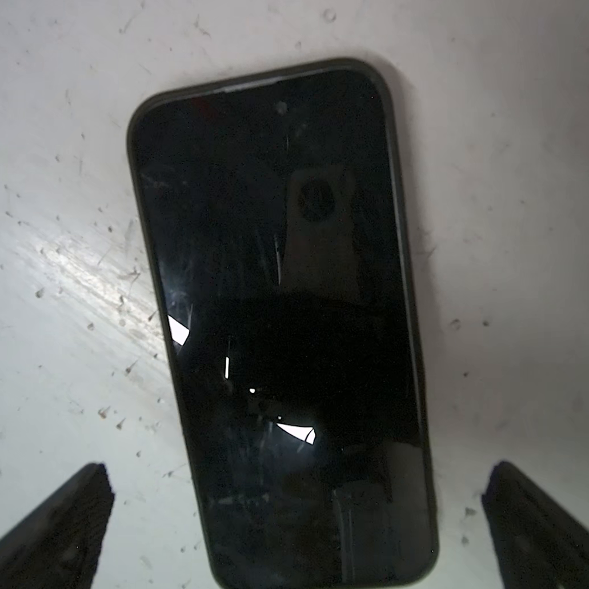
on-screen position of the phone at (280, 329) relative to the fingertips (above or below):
above
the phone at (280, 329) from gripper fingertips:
1.5 in
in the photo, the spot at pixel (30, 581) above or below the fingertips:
below
